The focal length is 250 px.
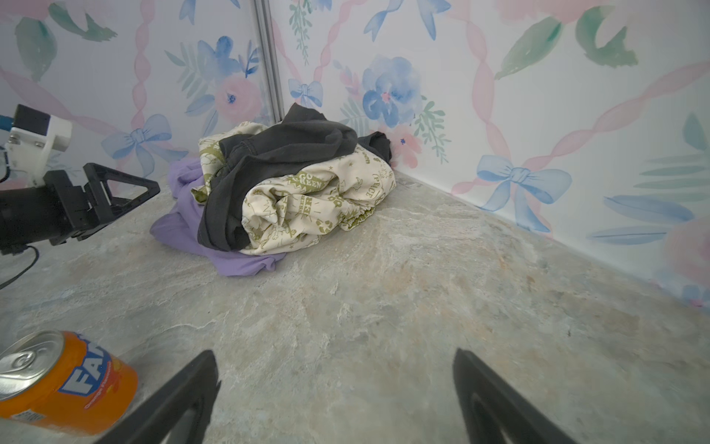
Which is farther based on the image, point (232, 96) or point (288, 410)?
point (232, 96)

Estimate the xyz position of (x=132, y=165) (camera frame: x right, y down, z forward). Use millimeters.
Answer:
(-489, -127, 598)

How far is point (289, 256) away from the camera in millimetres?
430

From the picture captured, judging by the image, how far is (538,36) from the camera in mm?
359

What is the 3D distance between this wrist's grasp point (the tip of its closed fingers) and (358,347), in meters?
0.257

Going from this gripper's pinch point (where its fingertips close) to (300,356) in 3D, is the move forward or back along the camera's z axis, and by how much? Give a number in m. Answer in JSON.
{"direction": "forward", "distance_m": 0.225}

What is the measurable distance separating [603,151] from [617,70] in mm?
103

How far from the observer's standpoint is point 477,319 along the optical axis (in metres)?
0.350

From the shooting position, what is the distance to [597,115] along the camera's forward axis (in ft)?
1.173

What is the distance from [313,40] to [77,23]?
449 millimetres

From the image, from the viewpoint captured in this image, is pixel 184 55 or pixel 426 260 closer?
pixel 426 260

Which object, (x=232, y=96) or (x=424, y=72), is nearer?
(x=424, y=72)

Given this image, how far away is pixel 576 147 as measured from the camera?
0.389m

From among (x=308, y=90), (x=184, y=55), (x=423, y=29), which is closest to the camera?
(x=423, y=29)

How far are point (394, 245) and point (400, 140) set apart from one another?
0.267m

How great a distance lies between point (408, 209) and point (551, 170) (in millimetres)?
244

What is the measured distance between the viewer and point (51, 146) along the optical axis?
29.5cm

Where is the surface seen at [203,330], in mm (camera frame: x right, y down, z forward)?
(-183, 141, 344)

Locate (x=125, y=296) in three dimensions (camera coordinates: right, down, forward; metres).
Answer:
(-0.323, 0.108, 0.381)

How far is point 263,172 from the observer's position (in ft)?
1.262

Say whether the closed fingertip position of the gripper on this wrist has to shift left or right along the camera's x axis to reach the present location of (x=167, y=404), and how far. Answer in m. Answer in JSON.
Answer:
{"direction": "left", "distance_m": 0.045}

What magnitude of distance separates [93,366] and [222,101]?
2.116ft

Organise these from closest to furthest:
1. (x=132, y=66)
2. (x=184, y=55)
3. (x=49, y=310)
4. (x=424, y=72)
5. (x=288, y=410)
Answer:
(x=288, y=410) → (x=49, y=310) → (x=424, y=72) → (x=132, y=66) → (x=184, y=55)

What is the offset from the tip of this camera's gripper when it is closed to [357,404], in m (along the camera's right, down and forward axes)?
(0.025, 0.146, 0.190)

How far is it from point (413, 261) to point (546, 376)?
8.14 inches

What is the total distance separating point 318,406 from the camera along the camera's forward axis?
0.928 ft

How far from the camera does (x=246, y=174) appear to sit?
378 mm
